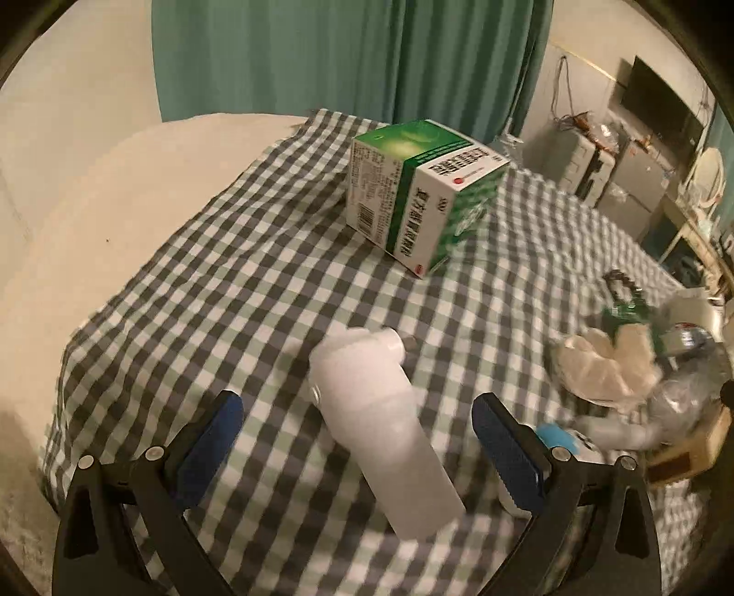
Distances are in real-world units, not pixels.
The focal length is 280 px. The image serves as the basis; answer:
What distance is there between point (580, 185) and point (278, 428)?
1662mm

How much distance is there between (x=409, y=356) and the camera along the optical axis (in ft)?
0.50

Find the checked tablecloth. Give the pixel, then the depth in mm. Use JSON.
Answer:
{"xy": [207, 298], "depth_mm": 164}

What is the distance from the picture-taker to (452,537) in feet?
0.32

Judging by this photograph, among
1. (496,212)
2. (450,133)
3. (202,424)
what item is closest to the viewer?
(202,424)

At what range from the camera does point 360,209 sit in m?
0.18

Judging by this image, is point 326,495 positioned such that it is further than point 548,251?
No

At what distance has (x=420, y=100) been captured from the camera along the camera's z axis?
140.2cm

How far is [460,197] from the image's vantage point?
0.13 metres

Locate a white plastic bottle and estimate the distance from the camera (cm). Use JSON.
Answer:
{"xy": [381, 427], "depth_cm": 10.3}

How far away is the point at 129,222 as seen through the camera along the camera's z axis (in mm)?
196

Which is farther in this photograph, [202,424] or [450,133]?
[450,133]

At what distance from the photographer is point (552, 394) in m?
0.14

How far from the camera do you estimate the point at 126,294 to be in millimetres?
157

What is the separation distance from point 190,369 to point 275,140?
26.8 centimetres

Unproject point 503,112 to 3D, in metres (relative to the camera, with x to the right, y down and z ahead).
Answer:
(0.912, -1.242, 1.233)

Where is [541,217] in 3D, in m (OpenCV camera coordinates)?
(0.191, -0.099, 0.233)

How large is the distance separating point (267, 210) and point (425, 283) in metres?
0.13

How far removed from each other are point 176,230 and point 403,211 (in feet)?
0.59
